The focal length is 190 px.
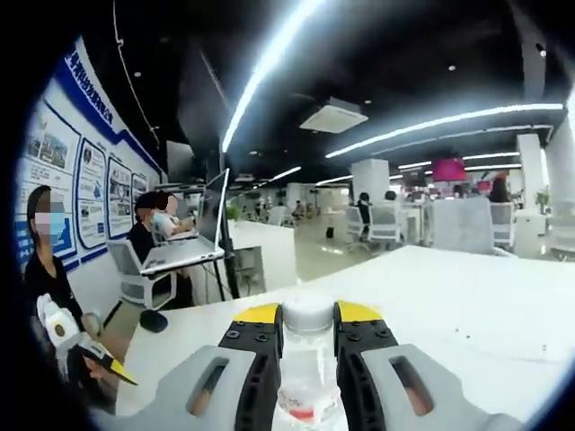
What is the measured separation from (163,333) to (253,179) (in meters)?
5.541

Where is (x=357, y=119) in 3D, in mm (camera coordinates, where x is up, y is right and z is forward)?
(1843, 940, 3143)

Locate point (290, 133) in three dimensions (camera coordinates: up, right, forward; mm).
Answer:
(1926, -365, 4008)

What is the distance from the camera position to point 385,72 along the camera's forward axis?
1923 mm

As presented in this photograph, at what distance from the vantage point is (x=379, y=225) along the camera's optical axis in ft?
8.962

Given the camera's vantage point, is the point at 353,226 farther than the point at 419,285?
Yes

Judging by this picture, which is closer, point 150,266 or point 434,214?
point 150,266

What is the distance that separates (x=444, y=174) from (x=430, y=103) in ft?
4.525

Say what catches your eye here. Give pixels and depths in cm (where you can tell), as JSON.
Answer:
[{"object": "bottle", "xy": [307, 373], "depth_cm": 23.0}, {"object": "laptop", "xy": [184, 251], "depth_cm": 52.7}, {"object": "table", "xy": [467, 296]}]

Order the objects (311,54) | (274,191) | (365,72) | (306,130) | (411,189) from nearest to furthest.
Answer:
(311,54) → (365,72) → (411,189) → (306,130) → (274,191)

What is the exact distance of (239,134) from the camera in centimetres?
374.5

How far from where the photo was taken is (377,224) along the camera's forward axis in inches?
108.99

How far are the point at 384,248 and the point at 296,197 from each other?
124.37 inches

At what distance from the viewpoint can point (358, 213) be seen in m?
3.285

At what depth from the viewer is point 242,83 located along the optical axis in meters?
2.054

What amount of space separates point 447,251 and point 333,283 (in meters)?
0.587

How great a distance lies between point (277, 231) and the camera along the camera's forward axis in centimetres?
207.3

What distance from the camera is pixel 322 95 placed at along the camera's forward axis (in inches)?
104.42
